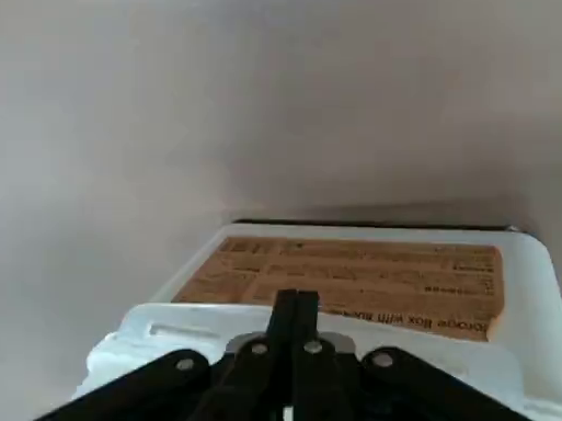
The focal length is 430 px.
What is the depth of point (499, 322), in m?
0.165
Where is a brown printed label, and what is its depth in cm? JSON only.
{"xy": [439, 288], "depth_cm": 18.8}
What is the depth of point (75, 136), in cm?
29.3
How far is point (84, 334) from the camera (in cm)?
42.6
